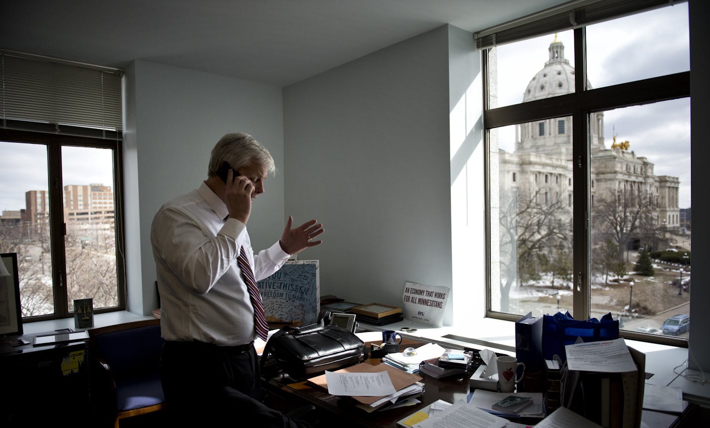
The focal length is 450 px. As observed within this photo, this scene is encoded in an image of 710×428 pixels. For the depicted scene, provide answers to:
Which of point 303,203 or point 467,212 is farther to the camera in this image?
point 303,203

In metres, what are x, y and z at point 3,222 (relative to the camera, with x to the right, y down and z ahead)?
(-2.68, 0.06, 3.46)

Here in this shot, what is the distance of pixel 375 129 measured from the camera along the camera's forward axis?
3.58 metres

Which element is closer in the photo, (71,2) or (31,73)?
(71,2)

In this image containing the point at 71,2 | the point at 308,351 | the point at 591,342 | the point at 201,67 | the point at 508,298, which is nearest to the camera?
the point at 591,342

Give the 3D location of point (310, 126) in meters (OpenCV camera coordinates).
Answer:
(-0.41, -0.81, 4.20)

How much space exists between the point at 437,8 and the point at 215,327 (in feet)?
7.51

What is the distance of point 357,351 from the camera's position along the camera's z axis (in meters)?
2.23

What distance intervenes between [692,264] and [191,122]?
3.68 meters

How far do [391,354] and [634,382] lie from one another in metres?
1.16

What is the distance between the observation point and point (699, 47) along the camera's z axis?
7.27 feet

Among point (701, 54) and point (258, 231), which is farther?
point (258, 231)

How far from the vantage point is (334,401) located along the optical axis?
5.90ft

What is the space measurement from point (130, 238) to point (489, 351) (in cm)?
307

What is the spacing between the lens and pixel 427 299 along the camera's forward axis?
320cm

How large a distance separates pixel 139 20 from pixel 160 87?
88cm

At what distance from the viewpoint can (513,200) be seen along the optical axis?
10.6ft

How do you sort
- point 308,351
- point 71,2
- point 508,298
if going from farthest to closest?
point 508,298, point 71,2, point 308,351

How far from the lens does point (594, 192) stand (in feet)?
9.29

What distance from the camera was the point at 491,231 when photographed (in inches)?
132

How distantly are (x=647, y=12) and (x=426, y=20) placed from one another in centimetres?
127

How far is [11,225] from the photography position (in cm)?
349

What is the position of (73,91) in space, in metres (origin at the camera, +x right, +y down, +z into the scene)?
(-2.27, -0.99, 3.66)
